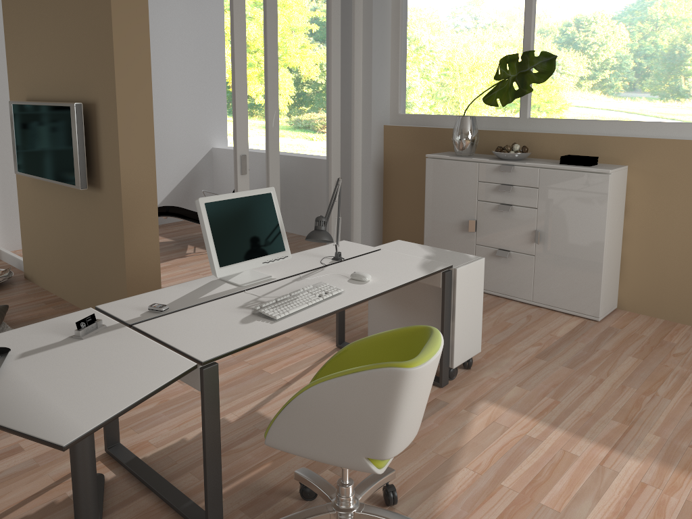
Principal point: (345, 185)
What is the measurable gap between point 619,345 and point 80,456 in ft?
10.7

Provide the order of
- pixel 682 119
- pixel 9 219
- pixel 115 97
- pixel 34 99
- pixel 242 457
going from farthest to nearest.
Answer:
1. pixel 9 219
2. pixel 34 99
3. pixel 682 119
4. pixel 115 97
5. pixel 242 457

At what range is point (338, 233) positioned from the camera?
3.28 m

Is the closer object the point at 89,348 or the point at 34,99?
the point at 89,348

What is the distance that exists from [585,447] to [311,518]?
140cm

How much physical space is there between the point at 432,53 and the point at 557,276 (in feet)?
7.58

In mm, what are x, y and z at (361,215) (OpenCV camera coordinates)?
(157, 297, 5896)

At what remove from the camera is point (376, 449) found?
1.85 m

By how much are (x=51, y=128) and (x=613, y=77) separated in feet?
13.4

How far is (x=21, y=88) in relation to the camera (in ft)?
15.7

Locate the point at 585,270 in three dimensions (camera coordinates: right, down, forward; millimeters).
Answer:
(1718, 607, 4264)

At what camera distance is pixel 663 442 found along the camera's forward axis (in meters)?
2.78

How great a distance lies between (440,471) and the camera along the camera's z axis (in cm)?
257

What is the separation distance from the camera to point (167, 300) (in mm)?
2655

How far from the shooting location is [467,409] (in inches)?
121

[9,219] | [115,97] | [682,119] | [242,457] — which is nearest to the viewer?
[242,457]

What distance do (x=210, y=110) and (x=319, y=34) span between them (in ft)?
9.71

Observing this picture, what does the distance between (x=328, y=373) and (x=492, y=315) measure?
7.90 feet

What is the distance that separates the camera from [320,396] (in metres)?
1.90

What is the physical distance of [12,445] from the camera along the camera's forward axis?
2.74 meters

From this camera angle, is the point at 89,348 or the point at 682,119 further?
the point at 682,119

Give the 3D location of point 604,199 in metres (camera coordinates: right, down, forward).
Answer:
(1.79, 0.09, 4.12)

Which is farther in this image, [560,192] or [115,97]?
[560,192]
